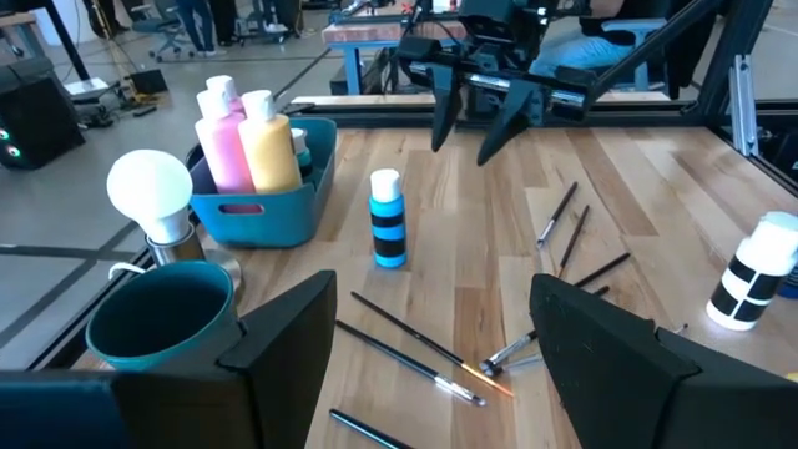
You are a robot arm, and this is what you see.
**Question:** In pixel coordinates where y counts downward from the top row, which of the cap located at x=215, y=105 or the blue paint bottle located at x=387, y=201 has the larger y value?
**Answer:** The blue paint bottle

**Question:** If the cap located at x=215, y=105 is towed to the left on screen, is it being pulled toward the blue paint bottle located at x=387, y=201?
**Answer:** No

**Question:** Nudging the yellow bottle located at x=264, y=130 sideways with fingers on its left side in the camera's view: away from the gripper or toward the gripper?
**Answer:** Toward the gripper

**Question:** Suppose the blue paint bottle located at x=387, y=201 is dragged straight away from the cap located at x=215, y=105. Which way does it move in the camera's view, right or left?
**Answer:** Right

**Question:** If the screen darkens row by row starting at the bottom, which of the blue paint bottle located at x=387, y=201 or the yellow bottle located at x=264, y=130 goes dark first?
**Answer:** The blue paint bottle

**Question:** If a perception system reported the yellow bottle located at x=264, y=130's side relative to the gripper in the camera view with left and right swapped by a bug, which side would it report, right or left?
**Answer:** Right

